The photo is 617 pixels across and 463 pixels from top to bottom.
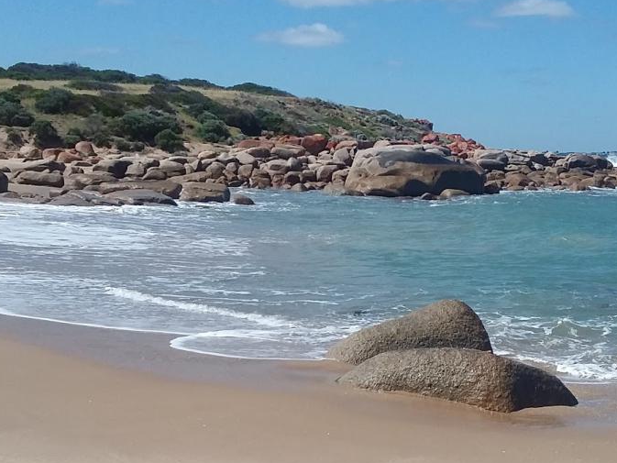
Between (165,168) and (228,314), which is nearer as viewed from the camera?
(228,314)

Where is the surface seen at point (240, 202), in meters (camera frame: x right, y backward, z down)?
(-2.27, -31.55, -0.98)

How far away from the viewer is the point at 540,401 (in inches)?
295

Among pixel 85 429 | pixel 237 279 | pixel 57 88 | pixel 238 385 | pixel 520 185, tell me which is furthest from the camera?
pixel 57 88

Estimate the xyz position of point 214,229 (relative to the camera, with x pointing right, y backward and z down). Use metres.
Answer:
(-2.28, -22.98, -0.04)

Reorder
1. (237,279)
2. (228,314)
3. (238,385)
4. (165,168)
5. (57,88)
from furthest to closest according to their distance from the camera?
(57,88) > (165,168) > (237,279) > (228,314) > (238,385)

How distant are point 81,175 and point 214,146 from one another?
18777 millimetres

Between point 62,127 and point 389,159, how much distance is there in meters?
18.1

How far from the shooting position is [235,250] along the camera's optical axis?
1863 centimetres

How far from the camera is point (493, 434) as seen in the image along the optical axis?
6.76 meters

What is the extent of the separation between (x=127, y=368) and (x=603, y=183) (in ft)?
150

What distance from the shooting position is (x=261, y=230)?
75.9 feet

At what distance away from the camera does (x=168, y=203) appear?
2966 cm

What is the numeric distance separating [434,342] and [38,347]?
3810 millimetres

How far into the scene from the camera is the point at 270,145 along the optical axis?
48.5 metres

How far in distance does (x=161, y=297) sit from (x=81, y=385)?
491 cm

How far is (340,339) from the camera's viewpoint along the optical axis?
32.9ft

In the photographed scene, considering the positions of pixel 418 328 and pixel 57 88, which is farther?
pixel 57 88

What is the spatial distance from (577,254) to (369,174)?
18.9 meters

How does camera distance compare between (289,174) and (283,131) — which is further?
(283,131)

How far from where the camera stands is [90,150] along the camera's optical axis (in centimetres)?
4106

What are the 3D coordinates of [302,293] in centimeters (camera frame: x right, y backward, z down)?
(-9, -1346, 91)

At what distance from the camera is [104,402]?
7.27 metres
